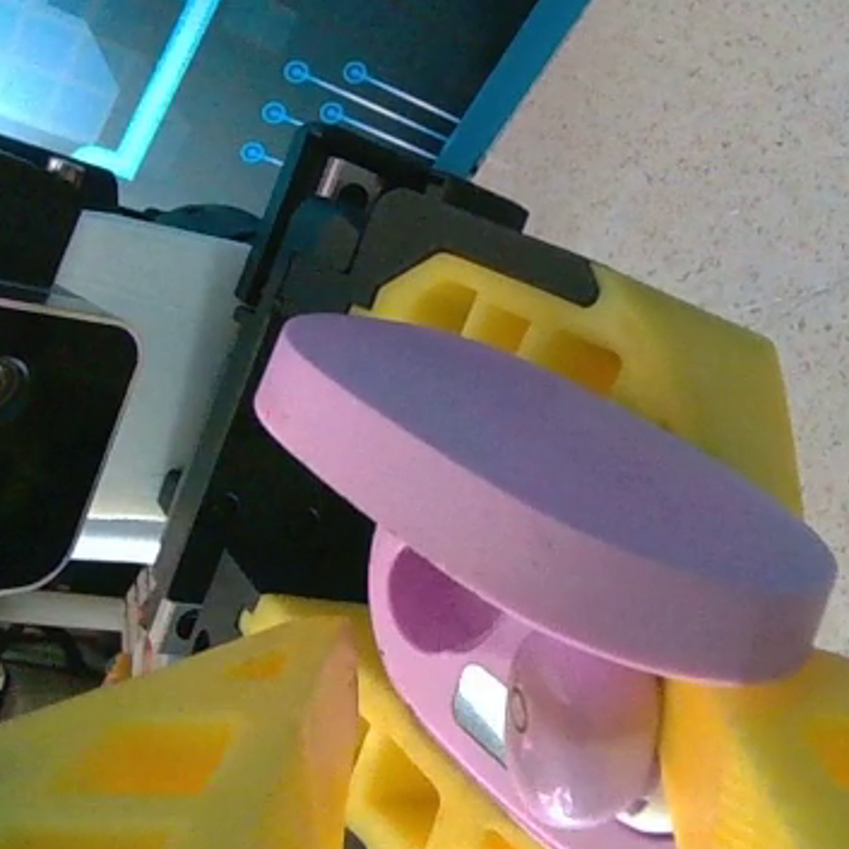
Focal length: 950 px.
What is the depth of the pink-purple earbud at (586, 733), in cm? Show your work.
Physical size ≈ 1.5 cm
Edges: (507, 727), (658, 739)
Apparent size = √((658 − 507)² + (739 − 727)²) = 151 px
Depth = focal length × physical size / apparent size = 950 × 1.5 / 151 = 9.4 cm
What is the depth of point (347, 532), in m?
0.161
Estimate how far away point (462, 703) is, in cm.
11.3
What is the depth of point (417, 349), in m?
0.092
